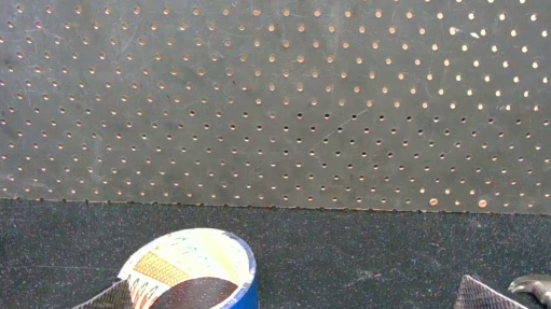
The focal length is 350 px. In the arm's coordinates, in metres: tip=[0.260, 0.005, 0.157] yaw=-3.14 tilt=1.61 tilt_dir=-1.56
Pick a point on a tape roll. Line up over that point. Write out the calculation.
Tape roll: pixel (194, 302)
Spot straight below the gripper: below the image
Error right in the image ≈ -0.085 m
Error up in the image ≈ 0.103 m
Image right, in the arm's axes = (cos(yaw), sin(yaw)) = (cos(-3.14), sin(-3.14)) = (-1.000, -0.002)
Image up, in the arm's axes = (-sin(yaw), cos(yaw)) = (0.002, -1.000)
Move = error right × image right + error up × image up = -0.085 × (-1.000, -0.002) + 0.103 × (0.002, -1.000) = (0.085, -0.103) m
Target = tip + move = (0.260, 0.005) + (0.085, -0.103) = (0.345, -0.098) m
Distance to move = √(0.085² + (-0.103)²) = 0.134 m
Lined up to begin with (within 0.02 m)? 0.134 ≥ 0.02, so no
